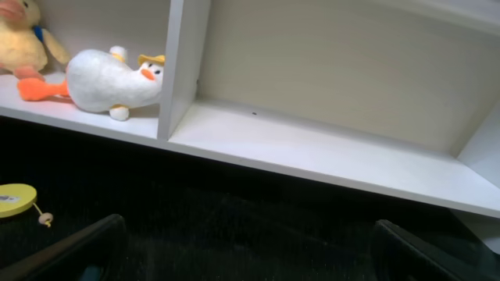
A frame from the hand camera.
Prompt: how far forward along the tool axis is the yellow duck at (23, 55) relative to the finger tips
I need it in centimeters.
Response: 29.4 centimeters more.

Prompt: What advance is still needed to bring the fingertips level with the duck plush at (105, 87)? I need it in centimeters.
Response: Still 21.2 centimeters.

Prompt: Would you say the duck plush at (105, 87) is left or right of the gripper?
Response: Left, I think.

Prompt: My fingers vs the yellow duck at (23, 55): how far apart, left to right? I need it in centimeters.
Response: Just about 32.2 centimeters to the left.

